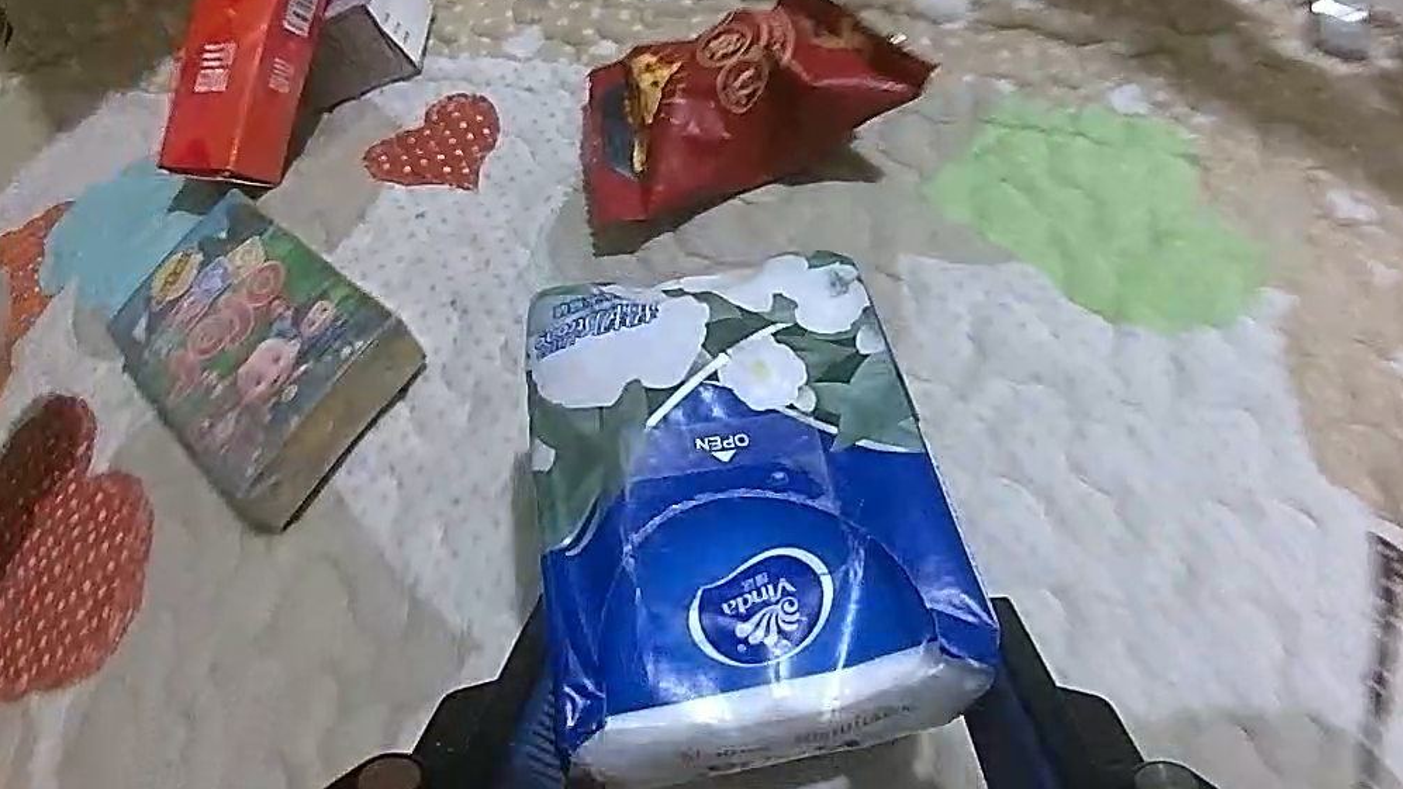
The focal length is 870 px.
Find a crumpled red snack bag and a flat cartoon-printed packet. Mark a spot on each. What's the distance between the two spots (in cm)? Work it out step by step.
Crumpled red snack bag: at (743, 93), depth ≈ 19.6 cm
Flat cartoon-printed packet: at (266, 352), depth ≈ 17.6 cm
Difference in the image plane ≈ 12.6 cm
Depth difference = 19.6 - 17.6 = 2.0 cm
Distance = √(difference in the image plane² + depth difference²) = √(12.6² + 2.0²) = 12.8 cm
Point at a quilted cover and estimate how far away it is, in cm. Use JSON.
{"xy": [1208, 432], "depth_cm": 17.1}
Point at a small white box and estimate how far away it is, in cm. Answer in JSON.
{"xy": [377, 21], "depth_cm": 23.5}
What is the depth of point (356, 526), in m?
0.173
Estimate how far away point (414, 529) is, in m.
0.173
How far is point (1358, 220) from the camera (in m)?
0.200
